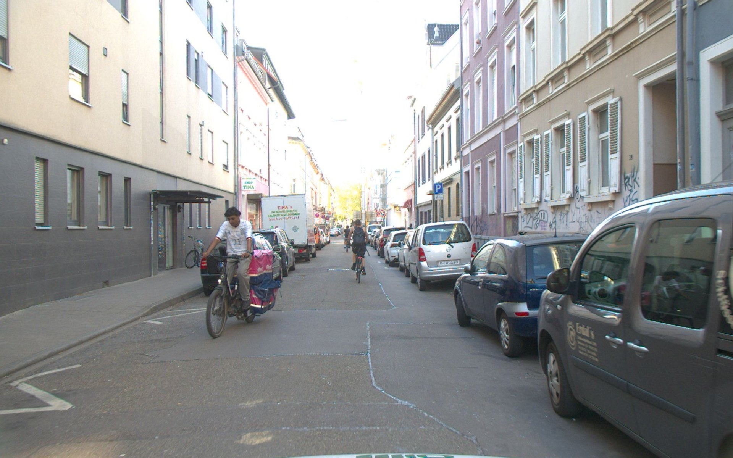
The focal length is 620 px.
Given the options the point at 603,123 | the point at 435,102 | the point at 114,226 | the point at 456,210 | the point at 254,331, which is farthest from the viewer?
the point at 435,102

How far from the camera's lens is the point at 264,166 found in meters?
46.6

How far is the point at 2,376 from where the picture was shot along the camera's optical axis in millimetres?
7096

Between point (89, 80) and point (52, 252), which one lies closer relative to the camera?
point (52, 252)

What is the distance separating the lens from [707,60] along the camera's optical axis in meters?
9.38

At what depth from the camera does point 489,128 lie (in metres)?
23.8

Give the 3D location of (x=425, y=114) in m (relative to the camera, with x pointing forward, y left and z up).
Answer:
(44.51, -3.81, 7.63)

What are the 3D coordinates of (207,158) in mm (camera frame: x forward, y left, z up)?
(27637, 7406, 2828)

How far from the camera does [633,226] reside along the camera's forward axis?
404 centimetres

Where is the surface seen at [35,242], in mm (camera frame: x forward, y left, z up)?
(12317, 6736, -335)

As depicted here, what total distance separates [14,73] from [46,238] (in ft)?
10.5

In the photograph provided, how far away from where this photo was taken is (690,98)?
9.66 metres

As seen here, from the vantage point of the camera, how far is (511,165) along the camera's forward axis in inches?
854

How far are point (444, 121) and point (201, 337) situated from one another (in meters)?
28.6

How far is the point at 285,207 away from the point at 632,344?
2690 cm

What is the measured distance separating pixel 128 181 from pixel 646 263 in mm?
16690

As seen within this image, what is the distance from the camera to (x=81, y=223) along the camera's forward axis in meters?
14.7

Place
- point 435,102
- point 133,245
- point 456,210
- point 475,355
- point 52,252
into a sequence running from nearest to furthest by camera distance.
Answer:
point 475,355, point 52,252, point 133,245, point 456,210, point 435,102

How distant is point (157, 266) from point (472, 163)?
47.0 ft

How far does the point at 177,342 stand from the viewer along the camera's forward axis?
8.98 meters

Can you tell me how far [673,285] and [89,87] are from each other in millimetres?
14979

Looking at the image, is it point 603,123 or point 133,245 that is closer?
point 603,123

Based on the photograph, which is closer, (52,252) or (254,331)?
(254,331)
